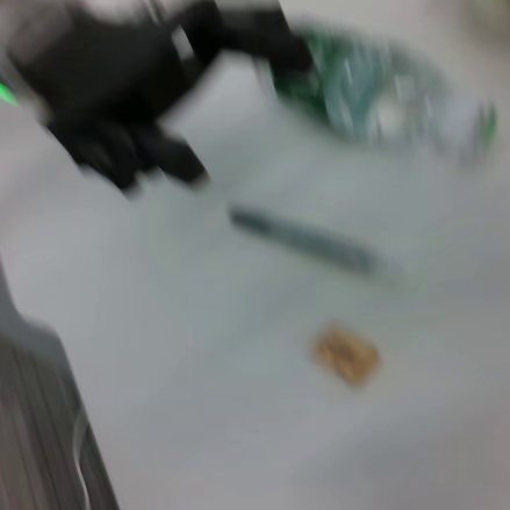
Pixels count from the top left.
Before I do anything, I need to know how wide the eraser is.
2.3 centimeters
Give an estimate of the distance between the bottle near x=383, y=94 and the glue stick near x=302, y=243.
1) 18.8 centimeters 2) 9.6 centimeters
2)
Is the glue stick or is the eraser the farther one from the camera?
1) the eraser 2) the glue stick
2)
